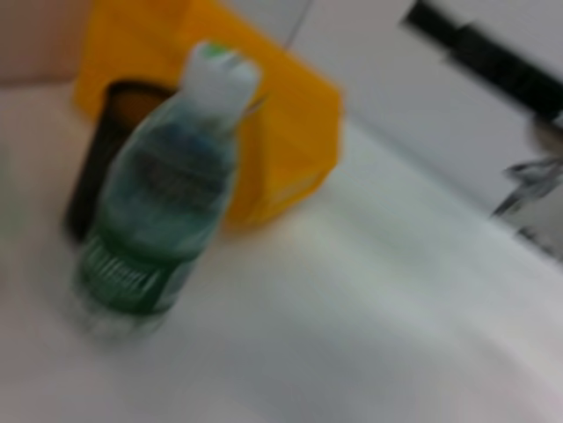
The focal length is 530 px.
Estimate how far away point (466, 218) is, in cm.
72.5
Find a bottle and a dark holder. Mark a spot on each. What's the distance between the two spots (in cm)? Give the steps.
Bottle: at (164, 197), depth ≈ 25.2 cm
Dark holder: at (129, 99), depth ≈ 35.0 cm
Gap across the image ≈ 8.0 cm
Depth gap = 35.0 − 25.2 = 9.8 cm
Distance = √(gap across the image² + depth gap²) = √(8.0² + 9.8²) = 12.7 cm
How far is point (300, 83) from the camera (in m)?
0.500
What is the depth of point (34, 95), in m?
0.468
